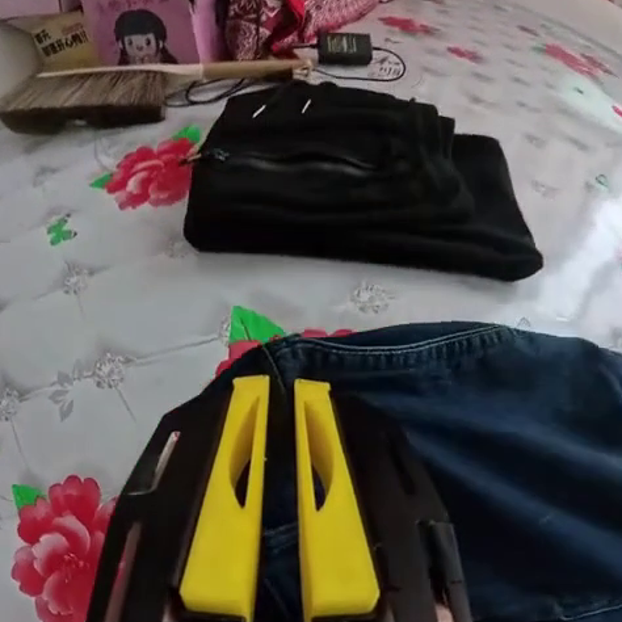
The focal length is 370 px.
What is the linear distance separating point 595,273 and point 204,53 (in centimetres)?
70.4

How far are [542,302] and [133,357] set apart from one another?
0.435m

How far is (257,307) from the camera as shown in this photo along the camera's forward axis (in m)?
0.349

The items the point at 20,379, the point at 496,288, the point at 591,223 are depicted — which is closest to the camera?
the point at 20,379

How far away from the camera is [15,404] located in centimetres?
28.9

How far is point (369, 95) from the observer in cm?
43.1

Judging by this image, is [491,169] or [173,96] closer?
[491,169]

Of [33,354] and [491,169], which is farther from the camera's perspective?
[491,169]

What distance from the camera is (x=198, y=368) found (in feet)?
1.033

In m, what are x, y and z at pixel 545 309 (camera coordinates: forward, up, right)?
(0.371, 0.012, 0.262)

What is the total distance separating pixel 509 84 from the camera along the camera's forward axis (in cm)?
70.1

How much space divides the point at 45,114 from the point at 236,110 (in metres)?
0.372

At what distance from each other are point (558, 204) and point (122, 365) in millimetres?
606

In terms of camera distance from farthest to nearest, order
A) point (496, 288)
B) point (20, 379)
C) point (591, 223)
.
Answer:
point (591, 223), point (496, 288), point (20, 379)

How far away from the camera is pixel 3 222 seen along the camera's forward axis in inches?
16.83

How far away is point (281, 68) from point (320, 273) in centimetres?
43.8

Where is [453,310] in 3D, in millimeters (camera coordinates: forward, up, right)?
(359, 4, 143)

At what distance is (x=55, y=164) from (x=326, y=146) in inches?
17.01

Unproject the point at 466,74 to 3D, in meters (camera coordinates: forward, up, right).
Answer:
(0.695, 0.528, 0.339)

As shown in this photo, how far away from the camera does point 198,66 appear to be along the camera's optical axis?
555mm

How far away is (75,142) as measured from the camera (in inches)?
20.45

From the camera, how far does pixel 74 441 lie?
27.5 centimetres

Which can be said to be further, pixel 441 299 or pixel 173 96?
pixel 173 96
